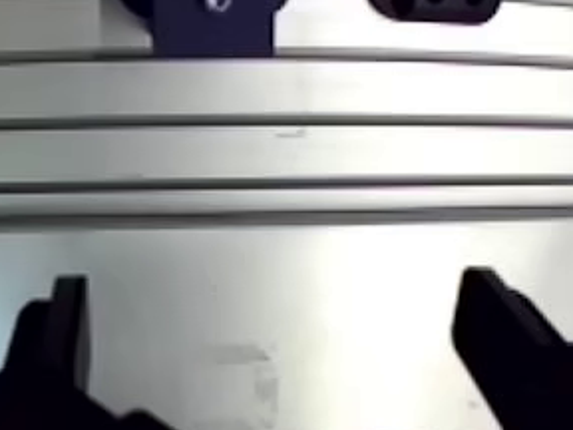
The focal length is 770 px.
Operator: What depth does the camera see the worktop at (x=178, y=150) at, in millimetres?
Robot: 555 millimetres
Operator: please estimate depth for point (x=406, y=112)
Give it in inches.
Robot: 22.6 inches
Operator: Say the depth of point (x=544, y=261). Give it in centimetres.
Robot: 64.3 centimetres
